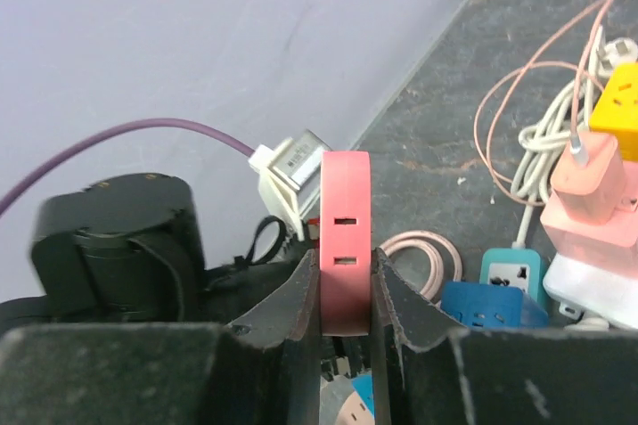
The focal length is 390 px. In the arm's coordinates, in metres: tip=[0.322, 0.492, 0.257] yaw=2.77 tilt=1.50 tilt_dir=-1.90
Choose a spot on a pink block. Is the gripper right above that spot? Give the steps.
Pink block: at (346, 193)
Where the gripper would land: (513, 370)
Error right in the image ≈ 0.019 m (measured parallel to the ground, though from here the point appears left of the landing spot)
Error up in the image ≈ 0.004 m
Image right, in the arm's axes = (cos(yaw), sin(yaw)) = (cos(2.77), sin(2.77)) = (-0.932, 0.363)
Image up, in the arm's axes = (-sin(yaw), cos(yaw)) = (-0.363, -0.932)
Move = error right * image right + error up * image up = 0.019 * (-0.932, 0.363) + 0.004 * (-0.363, -0.932) = (-0.019, 0.003) m
New position = tip + move = (0.322, 0.492) + (-0.019, 0.003) = (0.303, 0.495) m
Length of the move = sqrt((-0.019)^2 + 0.003^2) = 0.019 m
Lined up (within 0.02 m)? 0.019 < 0.02, so yes
